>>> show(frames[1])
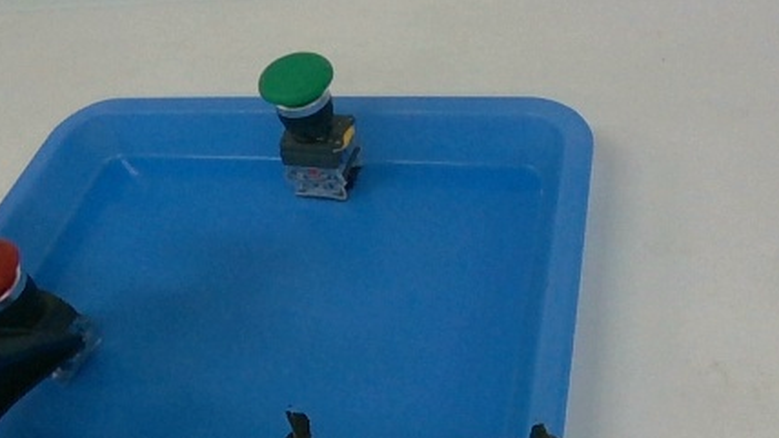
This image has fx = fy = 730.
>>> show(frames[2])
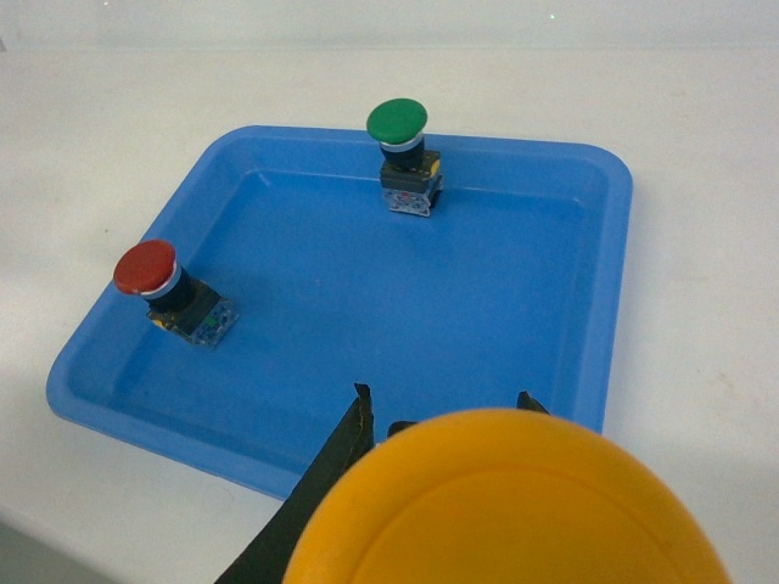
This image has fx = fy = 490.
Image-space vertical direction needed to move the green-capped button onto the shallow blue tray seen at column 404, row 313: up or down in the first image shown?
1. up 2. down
2. down
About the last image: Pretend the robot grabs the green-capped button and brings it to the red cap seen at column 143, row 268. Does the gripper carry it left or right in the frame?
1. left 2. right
1. left
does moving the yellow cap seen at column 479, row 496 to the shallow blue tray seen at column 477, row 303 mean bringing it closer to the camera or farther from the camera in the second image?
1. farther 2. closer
1. farther
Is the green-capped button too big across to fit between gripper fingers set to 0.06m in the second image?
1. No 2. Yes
1. No
